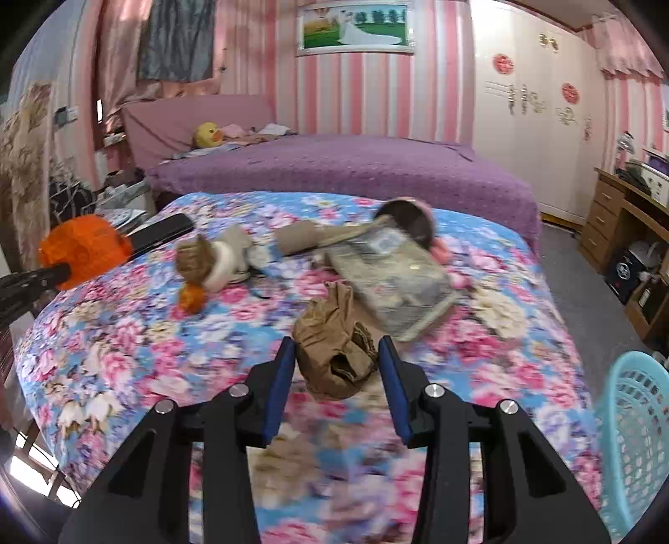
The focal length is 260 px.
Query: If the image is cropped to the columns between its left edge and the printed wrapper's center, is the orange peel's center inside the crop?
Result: yes
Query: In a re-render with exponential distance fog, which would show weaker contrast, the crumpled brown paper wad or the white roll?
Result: the white roll
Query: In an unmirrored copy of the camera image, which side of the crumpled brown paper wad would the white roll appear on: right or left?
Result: left
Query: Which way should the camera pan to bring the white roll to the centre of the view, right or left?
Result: left
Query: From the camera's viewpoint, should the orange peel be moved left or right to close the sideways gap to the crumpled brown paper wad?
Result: right
